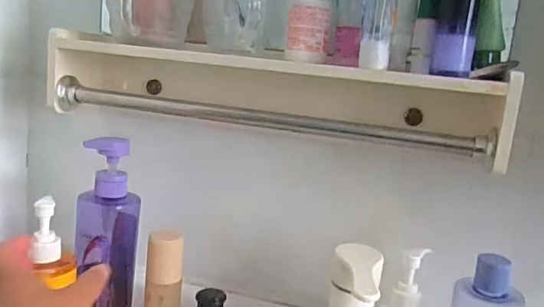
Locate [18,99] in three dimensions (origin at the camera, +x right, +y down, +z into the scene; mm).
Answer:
(-348, -74, 668)

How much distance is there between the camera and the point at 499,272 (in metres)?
0.46

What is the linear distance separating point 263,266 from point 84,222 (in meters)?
0.23

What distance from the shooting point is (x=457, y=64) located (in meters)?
0.45

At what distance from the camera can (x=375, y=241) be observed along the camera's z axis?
59.6 cm

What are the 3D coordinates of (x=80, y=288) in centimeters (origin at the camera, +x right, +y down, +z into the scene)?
(-14.9, 10.5, 37.9)

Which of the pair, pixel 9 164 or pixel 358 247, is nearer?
pixel 358 247

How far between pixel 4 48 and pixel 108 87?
155mm

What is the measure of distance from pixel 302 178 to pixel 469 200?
0.20 m

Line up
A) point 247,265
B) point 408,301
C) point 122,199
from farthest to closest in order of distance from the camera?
point 247,265
point 122,199
point 408,301

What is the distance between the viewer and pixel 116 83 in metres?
0.60

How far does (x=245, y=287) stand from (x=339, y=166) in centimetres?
20.5

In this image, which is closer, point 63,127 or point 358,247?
point 358,247

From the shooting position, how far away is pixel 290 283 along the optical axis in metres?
0.62

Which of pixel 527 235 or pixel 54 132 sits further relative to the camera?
pixel 54 132

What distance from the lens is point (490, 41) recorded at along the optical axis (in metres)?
0.47

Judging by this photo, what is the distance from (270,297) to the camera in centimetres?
62.7

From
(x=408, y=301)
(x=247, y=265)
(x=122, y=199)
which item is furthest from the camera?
(x=247, y=265)

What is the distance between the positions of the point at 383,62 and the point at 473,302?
0.797 ft

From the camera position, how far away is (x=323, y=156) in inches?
23.41

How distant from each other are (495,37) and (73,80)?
1.504 ft

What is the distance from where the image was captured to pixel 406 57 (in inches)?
19.51

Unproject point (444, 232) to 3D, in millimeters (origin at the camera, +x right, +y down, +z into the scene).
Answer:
(202, 92, 568)
